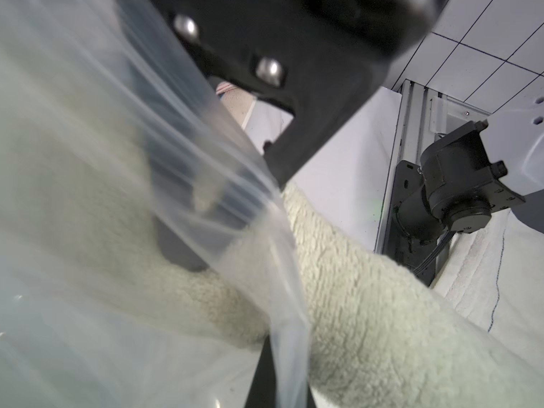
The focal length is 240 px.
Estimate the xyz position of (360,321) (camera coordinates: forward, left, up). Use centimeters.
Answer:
(7.3, -2.7, -3.4)

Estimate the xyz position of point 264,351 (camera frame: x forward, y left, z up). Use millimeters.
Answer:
(70, 2, -41)

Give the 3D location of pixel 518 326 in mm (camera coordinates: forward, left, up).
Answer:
(298, -306, -143)

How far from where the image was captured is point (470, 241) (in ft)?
1.067

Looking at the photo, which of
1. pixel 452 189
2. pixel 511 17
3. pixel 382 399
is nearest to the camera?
pixel 382 399

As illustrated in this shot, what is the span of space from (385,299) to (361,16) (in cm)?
7.1

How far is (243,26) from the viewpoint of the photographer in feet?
0.175

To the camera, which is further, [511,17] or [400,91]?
[400,91]

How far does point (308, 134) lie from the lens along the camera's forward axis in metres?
0.063

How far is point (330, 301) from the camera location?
0.251 ft

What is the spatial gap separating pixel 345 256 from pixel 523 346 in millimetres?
376

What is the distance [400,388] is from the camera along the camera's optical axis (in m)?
0.074

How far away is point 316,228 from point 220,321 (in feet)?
0.156

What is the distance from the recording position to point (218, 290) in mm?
86

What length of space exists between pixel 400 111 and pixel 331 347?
47.5cm

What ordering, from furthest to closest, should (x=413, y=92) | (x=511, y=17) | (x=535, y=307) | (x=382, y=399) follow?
1. (x=413, y=92)
2. (x=511, y=17)
3. (x=535, y=307)
4. (x=382, y=399)

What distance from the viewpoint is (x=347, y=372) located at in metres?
0.072

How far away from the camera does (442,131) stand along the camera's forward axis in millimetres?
436

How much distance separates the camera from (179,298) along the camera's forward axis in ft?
0.299

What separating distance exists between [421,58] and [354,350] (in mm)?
538

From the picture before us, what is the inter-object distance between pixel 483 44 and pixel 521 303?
0.382m

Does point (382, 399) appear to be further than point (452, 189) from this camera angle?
No

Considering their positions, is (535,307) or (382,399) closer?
(382,399)
